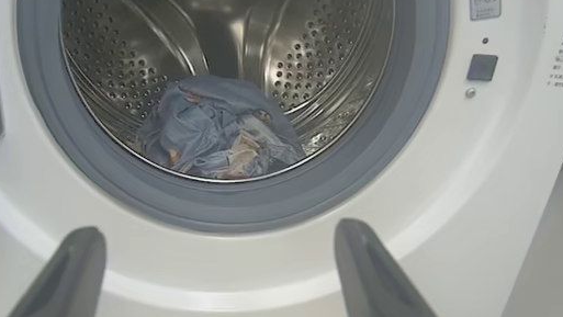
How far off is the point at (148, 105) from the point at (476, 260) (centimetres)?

Roughly 37.5 centimetres in a straight line.

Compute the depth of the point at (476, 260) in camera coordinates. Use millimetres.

503 millimetres from the camera.

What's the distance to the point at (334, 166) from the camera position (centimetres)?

Maybe 46.5 centimetres.

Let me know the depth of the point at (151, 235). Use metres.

Roughly 0.452 metres from the viewpoint.

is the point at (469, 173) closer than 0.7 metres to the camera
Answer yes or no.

Yes.

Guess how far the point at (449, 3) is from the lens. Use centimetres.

I'd say 40.0 centimetres.

